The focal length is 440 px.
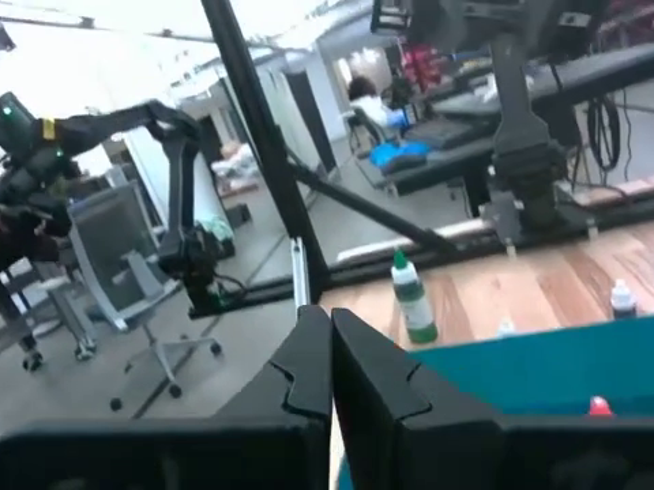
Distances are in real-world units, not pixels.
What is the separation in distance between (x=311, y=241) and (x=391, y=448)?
0.703 m

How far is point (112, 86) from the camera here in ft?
12.749

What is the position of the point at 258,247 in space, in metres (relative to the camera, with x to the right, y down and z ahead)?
(-0.709, 0.021, 4.491)

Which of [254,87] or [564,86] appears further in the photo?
[564,86]

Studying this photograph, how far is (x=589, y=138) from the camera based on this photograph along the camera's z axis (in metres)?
1.463

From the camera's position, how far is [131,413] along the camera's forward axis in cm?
224.8

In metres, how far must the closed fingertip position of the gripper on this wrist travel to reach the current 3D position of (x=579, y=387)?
0.365

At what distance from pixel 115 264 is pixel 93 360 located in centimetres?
123.4

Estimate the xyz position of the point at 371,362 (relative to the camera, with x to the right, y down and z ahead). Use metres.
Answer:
(0.007, 0.020, 0.076)

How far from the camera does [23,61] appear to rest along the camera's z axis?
11.812ft

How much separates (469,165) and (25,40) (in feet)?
13.448

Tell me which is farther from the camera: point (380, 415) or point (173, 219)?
point (173, 219)

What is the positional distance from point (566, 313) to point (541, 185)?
228 millimetres

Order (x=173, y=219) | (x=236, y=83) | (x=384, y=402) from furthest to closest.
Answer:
1. (x=173, y=219)
2. (x=236, y=83)
3. (x=384, y=402)

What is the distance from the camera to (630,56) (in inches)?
45.31

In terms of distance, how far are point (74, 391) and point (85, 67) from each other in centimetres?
278.1

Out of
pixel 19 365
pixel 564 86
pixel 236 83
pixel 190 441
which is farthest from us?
pixel 19 365

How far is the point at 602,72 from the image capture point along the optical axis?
112.2 cm

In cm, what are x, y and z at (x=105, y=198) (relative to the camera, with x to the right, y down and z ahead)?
(-125.3, -26.7, 239.7)

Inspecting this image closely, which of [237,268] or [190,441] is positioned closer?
[190,441]

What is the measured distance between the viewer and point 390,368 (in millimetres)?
74

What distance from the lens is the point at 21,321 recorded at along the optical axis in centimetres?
329.7

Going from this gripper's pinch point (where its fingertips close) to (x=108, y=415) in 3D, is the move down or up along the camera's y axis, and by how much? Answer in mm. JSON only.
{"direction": "down", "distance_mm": 920}

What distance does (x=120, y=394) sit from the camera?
2495 mm

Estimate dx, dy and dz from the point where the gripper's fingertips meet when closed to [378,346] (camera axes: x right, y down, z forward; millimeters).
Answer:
(9, -1, -27)

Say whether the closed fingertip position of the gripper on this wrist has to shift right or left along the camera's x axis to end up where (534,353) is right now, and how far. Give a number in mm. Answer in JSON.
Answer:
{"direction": "right", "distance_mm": 175}

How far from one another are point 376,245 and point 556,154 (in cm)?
36.1
